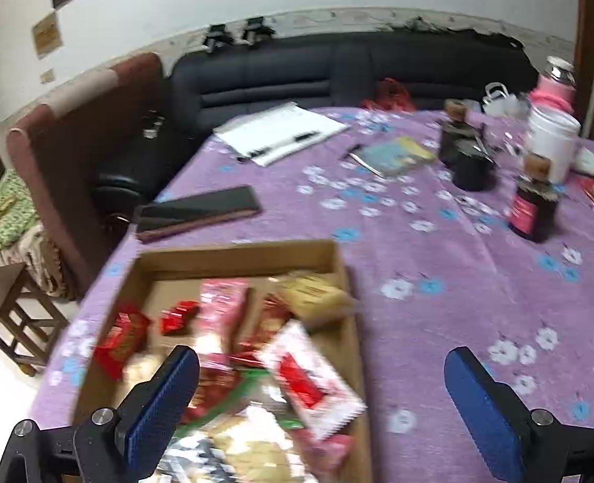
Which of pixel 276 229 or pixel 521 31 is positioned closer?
pixel 276 229

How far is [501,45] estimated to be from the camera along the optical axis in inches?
43.31

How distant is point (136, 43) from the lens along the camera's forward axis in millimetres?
1456

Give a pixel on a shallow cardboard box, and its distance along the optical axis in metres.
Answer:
[242,255], 0.294 metres

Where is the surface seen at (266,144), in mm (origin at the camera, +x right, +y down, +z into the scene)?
(-54, -165, 529)

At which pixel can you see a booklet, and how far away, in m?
(396,155), 0.456 m

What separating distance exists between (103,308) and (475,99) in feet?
5.054

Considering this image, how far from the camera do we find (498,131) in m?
0.488

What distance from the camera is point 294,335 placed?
0.662 feet

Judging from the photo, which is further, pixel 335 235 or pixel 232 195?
pixel 232 195

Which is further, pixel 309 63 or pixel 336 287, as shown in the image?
pixel 309 63

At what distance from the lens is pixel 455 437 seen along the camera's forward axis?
17.1 cm

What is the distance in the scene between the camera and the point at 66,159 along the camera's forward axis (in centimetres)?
99.6

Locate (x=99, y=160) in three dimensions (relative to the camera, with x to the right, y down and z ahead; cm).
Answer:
(-86.1, -35.6, 117.4)

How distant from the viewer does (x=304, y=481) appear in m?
0.138

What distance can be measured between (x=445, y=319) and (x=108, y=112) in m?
1.496

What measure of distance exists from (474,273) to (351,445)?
20.1 centimetres

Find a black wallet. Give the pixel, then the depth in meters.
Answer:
(198, 210), 0.387 meters

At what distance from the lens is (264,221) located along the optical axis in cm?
37.8

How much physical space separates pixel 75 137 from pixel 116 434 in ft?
4.466
